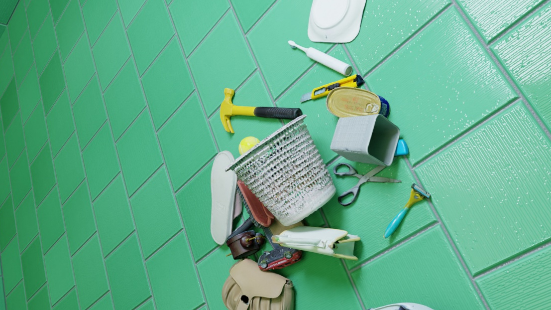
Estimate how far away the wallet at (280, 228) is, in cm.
117.0
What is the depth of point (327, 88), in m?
1.113
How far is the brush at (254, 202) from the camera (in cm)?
117.3
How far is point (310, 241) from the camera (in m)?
0.985
